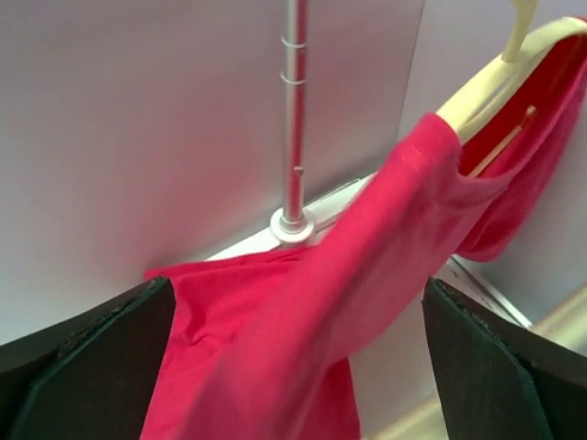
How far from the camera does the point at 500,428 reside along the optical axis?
0.282ft

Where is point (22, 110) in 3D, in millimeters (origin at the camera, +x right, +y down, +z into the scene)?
(-192, -77, 342)

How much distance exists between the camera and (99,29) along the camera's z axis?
1.101 feet

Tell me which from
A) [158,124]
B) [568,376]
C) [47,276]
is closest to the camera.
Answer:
[568,376]

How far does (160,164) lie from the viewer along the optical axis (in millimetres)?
447

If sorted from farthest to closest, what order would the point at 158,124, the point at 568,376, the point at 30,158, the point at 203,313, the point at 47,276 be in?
the point at 203,313, the point at 47,276, the point at 158,124, the point at 30,158, the point at 568,376

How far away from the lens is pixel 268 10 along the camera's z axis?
0.401m

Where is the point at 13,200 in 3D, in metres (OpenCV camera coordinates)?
(-0.224, -0.016, 0.385)

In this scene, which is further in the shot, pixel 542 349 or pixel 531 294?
pixel 531 294

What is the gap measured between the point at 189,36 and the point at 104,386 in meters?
0.331

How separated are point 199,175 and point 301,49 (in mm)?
170

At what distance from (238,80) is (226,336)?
0.276 meters

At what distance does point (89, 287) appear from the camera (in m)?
0.503

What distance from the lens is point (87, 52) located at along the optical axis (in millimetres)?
341

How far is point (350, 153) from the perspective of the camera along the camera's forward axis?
0.617 metres

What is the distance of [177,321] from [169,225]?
10.9cm

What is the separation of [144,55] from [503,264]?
0.463m

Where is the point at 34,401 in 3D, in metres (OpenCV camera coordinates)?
(-0.043, 0.030, 0.078)

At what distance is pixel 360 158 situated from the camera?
0.637 meters

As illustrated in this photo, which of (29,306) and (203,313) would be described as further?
(203,313)

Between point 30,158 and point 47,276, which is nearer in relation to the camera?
point 30,158

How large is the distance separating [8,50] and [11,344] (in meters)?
0.287

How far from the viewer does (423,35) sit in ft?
1.698
